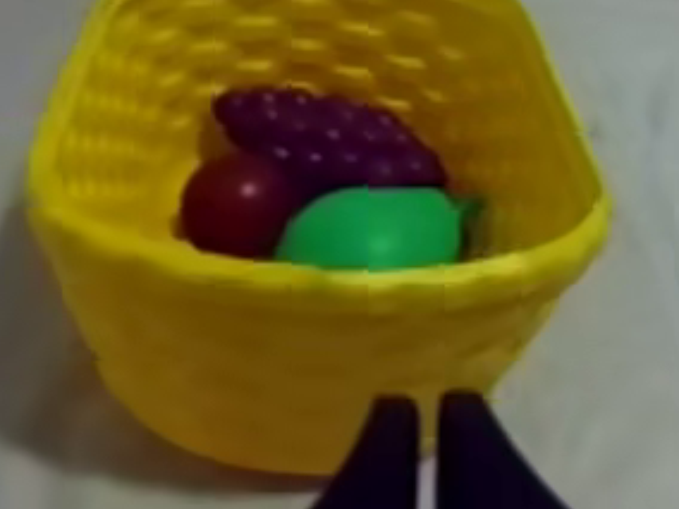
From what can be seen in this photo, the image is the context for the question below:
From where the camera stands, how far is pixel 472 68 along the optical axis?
42.2cm

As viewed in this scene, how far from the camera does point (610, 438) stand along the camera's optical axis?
0.357 metres

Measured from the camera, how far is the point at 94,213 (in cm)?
35.0

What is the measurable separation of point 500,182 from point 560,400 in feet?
0.315

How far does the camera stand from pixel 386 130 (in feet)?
1.376

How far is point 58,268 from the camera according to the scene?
0.913ft

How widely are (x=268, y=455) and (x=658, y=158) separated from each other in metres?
0.313

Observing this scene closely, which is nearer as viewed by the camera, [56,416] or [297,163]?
[56,416]

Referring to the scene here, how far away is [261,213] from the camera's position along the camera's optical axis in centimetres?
37.7

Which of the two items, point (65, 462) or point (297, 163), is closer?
point (65, 462)

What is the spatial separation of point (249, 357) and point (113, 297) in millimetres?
44

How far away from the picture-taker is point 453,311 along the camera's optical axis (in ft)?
0.890

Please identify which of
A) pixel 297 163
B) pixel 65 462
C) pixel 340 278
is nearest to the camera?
pixel 340 278

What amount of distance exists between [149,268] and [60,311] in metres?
0.149

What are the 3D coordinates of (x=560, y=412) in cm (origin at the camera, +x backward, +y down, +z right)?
(-36.8, 6.5, 9.0)

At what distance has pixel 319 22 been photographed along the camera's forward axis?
43.7cm

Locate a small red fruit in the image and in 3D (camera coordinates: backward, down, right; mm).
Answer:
[240,204], at (-376, -20, -40)

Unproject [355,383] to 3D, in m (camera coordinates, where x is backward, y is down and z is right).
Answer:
(-0.285, 0.040, 0.005)
